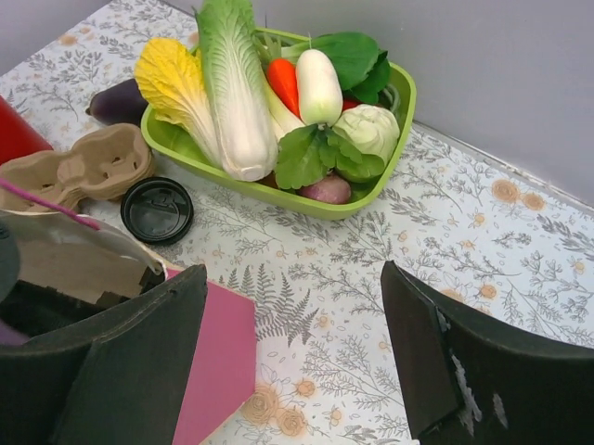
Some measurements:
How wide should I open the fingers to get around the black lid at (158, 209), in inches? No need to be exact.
It's about 4 in across.
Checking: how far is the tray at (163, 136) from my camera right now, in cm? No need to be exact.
Around 55 cm.
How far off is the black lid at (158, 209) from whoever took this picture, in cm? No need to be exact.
Looks like 51 cm.
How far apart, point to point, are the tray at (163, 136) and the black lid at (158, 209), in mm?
About 119 mm.
